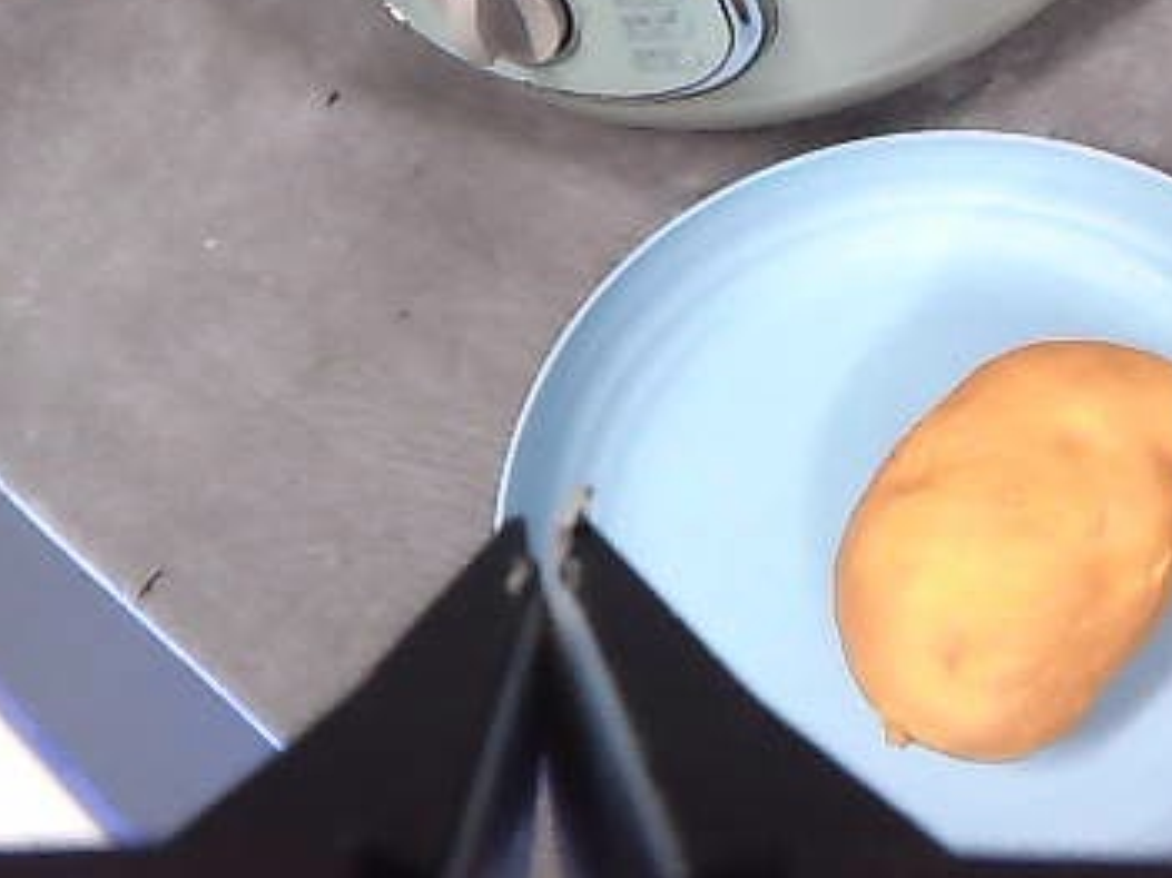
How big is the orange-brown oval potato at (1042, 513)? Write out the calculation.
Real size ≈ 9.2 cm
Edges: (884, 724), (1159, 359)
Size in the image = √((1159 - 884)² + (724 - 359)²) = 457 px
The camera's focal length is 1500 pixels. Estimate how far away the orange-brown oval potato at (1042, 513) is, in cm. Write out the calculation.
Distance = focal length × real size / size in the image = 1500 × 9.2 / 457 = 30.2 cm
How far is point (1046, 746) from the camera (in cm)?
30.7
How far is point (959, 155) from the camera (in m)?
0.373
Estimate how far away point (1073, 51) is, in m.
0.403
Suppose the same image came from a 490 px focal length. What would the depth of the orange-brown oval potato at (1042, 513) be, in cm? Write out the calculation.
Distance = focal length × real size / size in the image = 490 × 9.2 / 457 = 9.9 cm
